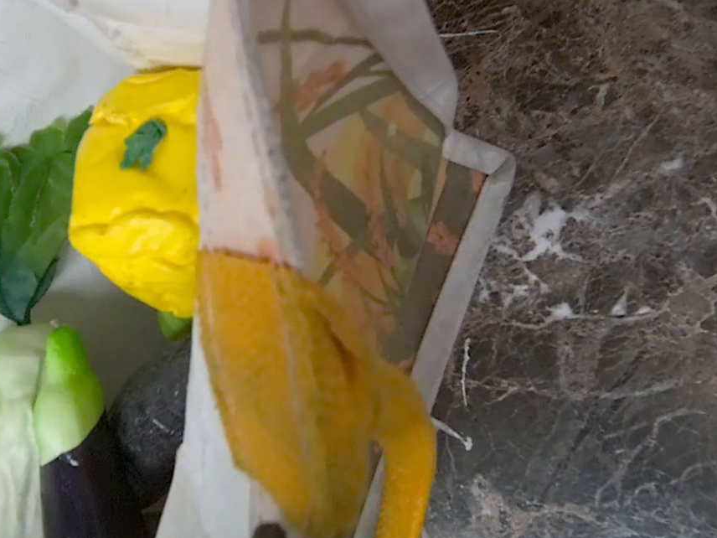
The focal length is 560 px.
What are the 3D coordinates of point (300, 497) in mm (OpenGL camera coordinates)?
(-9, -31, -85)

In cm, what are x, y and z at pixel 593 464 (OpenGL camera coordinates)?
(9.6, -7.5, -25.3)

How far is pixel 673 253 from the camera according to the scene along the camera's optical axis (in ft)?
0.83

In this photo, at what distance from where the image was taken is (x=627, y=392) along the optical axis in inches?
9.92

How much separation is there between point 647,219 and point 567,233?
1.26 inches

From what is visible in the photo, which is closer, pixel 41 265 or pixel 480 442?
pixel 41 265

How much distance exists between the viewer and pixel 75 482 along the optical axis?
0.19 m

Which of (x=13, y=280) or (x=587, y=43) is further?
(x=587, y=43)

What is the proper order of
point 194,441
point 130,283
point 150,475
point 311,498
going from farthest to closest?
1. point 150,475
2. point 130,283
3. point 194,441
4. point 311,498

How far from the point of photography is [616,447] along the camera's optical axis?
252 mm

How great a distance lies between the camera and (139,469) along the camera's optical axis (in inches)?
7.73

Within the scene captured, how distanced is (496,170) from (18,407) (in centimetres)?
21.9

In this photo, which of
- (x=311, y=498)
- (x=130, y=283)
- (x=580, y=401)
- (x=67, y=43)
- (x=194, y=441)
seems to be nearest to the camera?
(x=311, y=498)

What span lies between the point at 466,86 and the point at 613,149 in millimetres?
70

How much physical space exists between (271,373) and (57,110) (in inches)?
6.01

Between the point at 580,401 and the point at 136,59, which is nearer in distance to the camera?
the point at 136,59

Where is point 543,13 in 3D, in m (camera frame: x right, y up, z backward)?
(0.086, 0.114, -0.271)

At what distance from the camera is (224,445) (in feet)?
0.33

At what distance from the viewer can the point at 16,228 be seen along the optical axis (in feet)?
0.64

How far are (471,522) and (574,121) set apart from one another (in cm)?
17.3

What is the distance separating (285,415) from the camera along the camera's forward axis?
0.285 feet

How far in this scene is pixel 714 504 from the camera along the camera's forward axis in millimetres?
243

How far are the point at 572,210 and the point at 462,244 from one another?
0.05 metres
